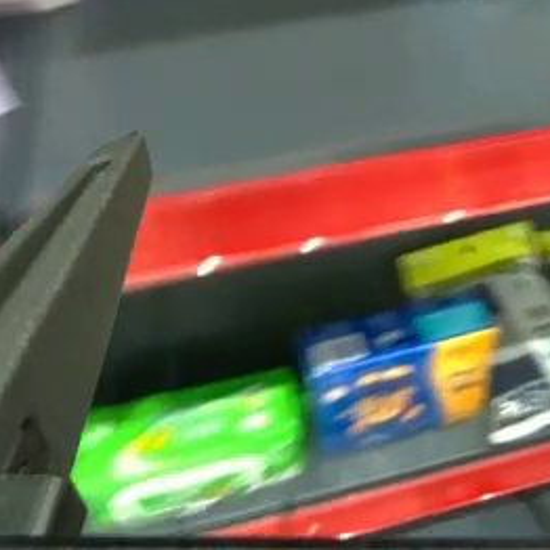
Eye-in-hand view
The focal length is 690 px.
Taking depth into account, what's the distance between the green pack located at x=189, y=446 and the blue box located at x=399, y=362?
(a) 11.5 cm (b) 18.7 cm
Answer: (b)
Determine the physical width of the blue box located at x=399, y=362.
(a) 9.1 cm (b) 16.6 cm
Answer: (b)
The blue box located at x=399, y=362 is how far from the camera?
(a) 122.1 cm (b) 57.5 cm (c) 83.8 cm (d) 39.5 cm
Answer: (b)
